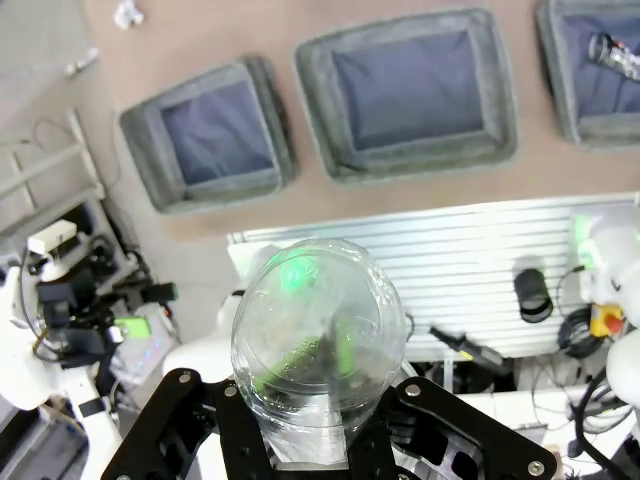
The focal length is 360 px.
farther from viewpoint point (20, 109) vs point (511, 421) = point (20, 109)
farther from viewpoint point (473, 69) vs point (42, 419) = point (42, 419)
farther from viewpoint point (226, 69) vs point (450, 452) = point (226, 69)
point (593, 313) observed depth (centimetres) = 69.0
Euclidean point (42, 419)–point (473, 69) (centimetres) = 596.4
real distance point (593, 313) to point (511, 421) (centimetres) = 38.3
